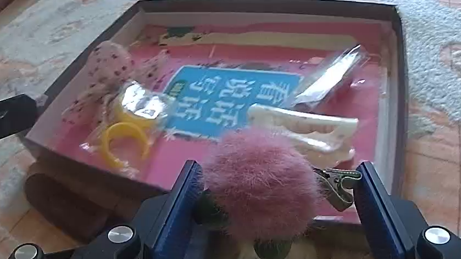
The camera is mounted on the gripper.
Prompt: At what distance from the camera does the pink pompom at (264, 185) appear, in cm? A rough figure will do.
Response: 9 cm

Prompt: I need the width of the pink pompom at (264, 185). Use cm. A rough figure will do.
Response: 3 cm

